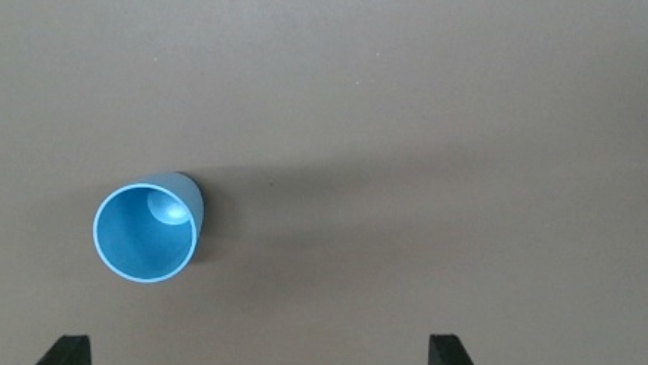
The forward distance from the fingertips along the gripper's pointing direction to the blue cup is 35.6 cm.
The off-center distance of the blue cup from the gripper centerline is 12.8 cm to the left.
